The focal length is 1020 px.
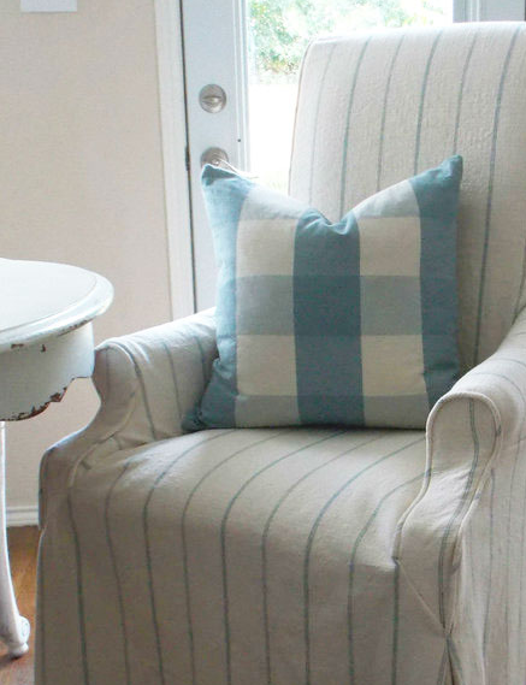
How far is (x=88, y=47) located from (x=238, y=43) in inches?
12.1

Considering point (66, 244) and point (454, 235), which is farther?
point (66, 244)

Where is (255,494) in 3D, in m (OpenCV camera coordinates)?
(-0.01, 0.17, 1.15)

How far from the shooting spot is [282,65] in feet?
7.19

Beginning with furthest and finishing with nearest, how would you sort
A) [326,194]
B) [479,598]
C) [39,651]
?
[326,194] → [39,651] → [479,598]

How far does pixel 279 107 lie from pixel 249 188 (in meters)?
0.79

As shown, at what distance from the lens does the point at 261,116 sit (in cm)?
221

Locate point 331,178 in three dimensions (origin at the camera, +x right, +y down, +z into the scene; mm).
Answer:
(108, -254, 1605)

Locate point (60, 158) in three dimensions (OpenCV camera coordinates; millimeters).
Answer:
(-421, -382, 2192)

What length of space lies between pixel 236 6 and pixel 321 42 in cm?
52

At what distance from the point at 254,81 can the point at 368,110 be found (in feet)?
2.17

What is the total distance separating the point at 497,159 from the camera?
1.45 meters

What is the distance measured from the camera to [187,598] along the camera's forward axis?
117 cm

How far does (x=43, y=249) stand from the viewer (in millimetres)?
2223

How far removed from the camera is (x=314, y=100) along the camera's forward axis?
167 cm

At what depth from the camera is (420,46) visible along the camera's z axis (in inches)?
61.9

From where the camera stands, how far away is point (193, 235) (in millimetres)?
2238

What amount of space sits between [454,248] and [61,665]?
752 millimetres

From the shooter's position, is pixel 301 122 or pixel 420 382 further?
pixel 301 122

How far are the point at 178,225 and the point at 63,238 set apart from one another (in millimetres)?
247

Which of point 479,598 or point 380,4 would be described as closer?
point 479,598

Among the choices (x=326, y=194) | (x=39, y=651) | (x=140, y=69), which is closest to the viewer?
(x=39, y=651)

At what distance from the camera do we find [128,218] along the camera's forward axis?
87.5 inches
